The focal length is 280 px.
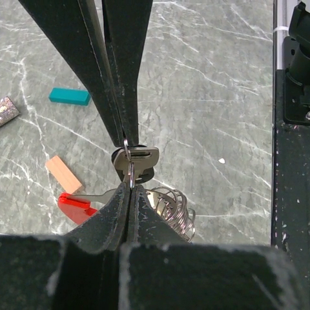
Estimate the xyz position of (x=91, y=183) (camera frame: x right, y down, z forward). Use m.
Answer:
(-0.099, 0.044, 0.431)

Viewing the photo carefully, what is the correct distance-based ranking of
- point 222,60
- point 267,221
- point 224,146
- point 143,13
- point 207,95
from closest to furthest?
point 143,13 → point 267,221 → point 224,146 → point 207,95 → point 222,60

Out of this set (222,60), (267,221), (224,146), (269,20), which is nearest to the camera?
(267,221)

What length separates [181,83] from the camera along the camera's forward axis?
1.690ft

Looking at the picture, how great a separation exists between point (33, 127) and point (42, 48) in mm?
214

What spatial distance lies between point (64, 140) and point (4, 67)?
0.26 metres

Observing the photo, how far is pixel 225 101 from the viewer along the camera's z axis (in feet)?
1.60

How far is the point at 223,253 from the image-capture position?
0.03 m

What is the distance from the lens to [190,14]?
613 mm

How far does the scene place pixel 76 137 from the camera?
1.564ft

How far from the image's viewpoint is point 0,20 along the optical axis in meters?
0.67

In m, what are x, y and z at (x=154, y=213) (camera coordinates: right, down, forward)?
(0.000, 0.021, 0.101)

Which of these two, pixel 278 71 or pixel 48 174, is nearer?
pixel 48 174

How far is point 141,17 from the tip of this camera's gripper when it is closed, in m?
0.09

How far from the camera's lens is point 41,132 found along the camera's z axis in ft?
1.60

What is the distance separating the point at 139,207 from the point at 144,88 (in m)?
0.44

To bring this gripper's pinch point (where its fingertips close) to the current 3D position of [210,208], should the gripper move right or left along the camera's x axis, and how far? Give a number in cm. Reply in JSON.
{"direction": "right", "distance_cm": 8.9}

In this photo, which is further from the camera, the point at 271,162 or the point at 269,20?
the point at 269,20

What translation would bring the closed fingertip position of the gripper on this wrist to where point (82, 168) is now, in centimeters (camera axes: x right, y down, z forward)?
(-10.5, 0.3, 29.7)

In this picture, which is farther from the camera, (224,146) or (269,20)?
(269,20)

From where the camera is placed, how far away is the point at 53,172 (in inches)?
17.00

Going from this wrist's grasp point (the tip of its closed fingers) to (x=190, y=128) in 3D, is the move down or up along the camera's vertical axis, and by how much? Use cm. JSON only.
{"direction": "up", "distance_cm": 6.3}

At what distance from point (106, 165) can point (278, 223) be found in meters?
0.26

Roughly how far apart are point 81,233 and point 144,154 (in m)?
0.07

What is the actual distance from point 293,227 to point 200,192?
12.8cm

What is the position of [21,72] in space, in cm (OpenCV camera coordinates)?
(-27.9, -17.2, 57.1)

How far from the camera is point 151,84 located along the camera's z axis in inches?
20.55
